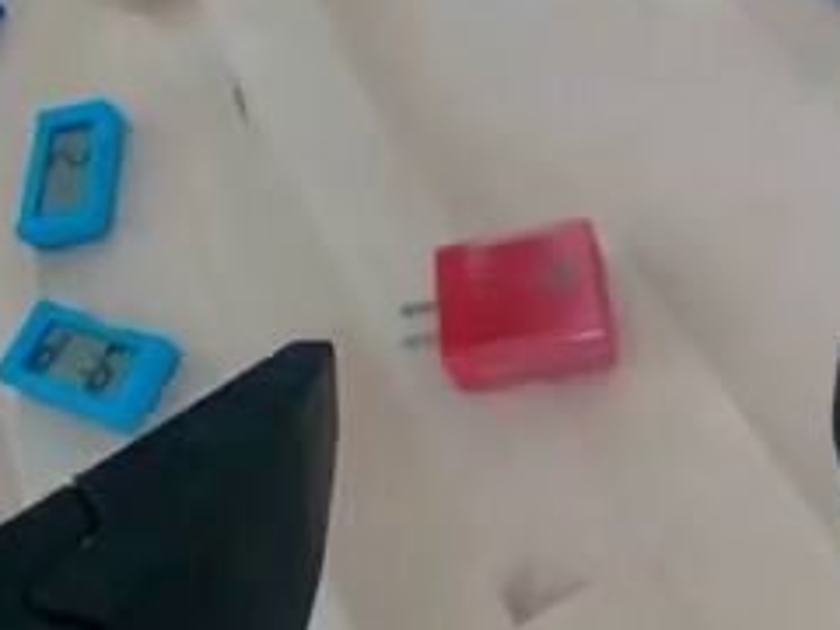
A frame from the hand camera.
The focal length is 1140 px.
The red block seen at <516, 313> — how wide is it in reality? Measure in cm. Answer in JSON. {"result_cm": 5.8}
